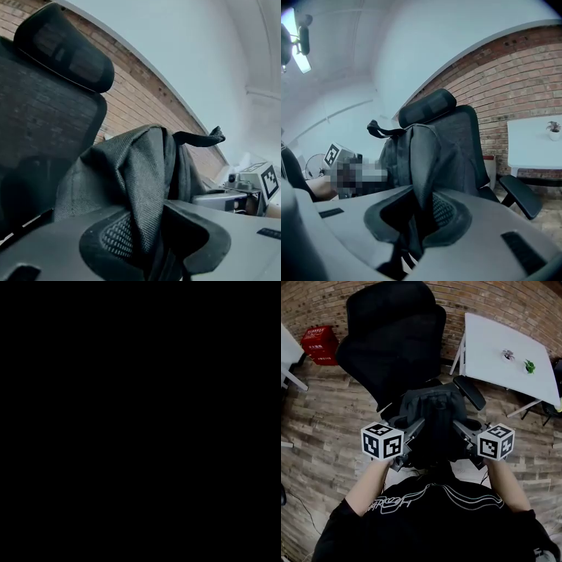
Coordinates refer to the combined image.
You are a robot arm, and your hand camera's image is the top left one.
Identify whichever of pixel (152, 163) and pixel (135, 51) lies farther from the camera. Return JSON.
Answer: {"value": "pixel (135, 51)"}
Camera-to-pixel (211, 216) range? In centimetres, please. Round it. Return JSON.
Answer: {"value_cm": 6}
From the camera, how far is pixel (73, 140)? In centimetres, please. Round it. Return JSON.
Answer: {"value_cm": 39}
